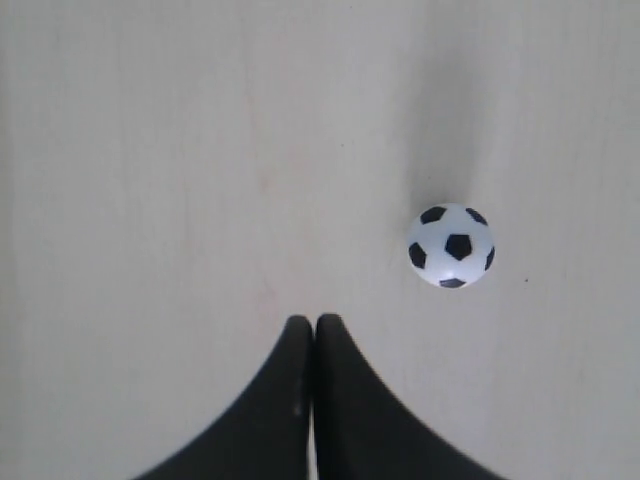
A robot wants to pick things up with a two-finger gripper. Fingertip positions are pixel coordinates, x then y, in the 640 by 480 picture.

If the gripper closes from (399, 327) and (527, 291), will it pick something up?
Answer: No

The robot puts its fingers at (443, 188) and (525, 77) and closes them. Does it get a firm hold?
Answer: No

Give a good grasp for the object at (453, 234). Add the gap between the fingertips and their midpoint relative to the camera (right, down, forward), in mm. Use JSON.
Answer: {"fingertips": [[403, 293], [474, 183]], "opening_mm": 57, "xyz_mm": [52, 8, 216]}

